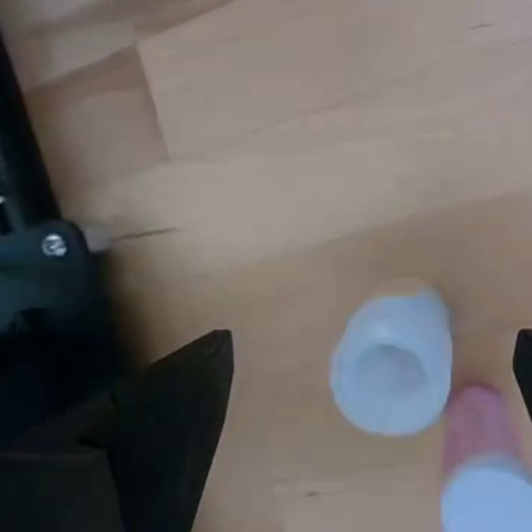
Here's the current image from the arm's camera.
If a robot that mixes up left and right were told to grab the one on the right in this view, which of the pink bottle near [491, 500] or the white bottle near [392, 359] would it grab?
The white bottle

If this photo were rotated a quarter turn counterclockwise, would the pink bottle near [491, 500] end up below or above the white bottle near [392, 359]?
Above

